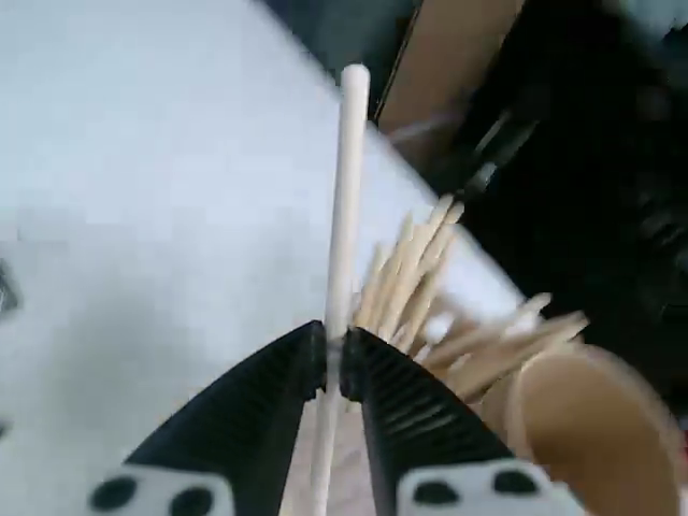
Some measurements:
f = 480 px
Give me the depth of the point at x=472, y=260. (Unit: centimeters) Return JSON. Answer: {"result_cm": 48}
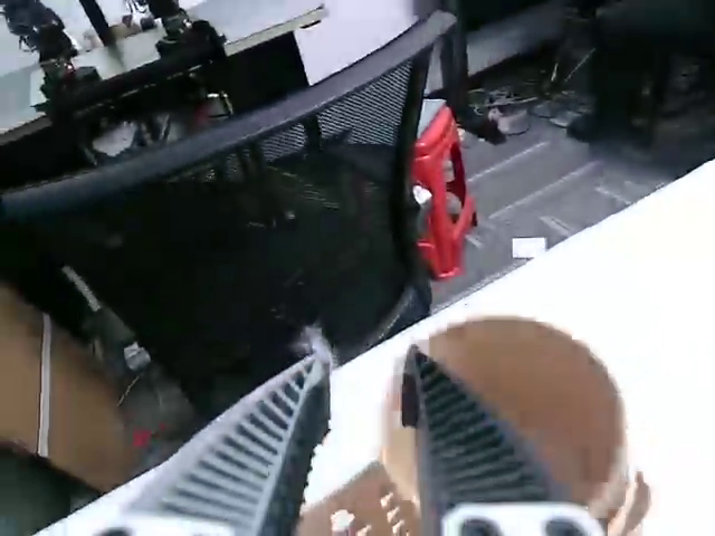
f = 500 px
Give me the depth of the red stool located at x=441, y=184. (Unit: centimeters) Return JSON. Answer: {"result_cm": 136}
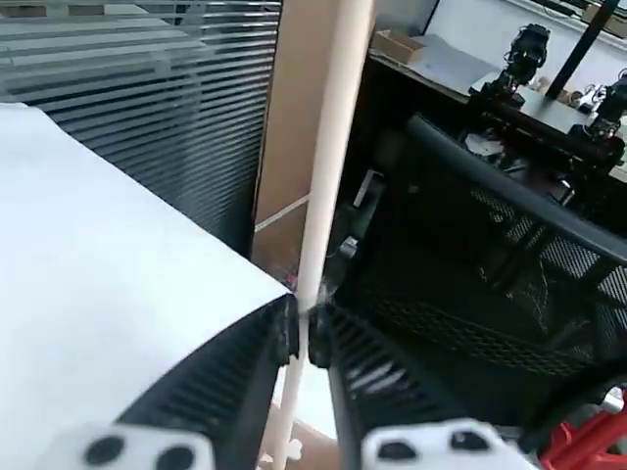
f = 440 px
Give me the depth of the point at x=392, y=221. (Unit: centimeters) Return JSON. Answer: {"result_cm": 61}
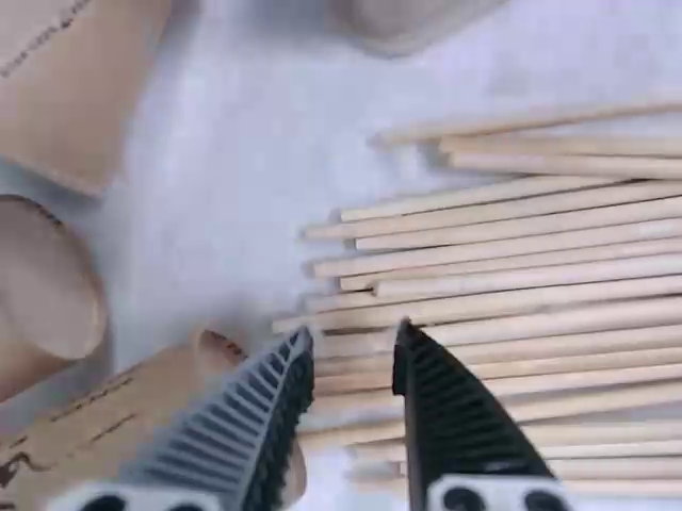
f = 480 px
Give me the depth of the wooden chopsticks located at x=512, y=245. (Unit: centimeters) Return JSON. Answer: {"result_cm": 15}
